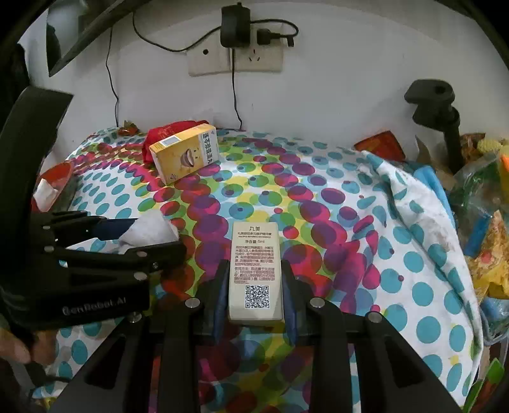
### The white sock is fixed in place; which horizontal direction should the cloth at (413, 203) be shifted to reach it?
Left.

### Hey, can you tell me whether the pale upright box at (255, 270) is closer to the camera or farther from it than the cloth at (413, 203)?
Closer.

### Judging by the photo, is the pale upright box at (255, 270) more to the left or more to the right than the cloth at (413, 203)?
Left.

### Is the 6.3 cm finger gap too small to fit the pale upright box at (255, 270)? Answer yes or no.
No.

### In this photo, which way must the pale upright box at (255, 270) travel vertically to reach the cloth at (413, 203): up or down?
Up.

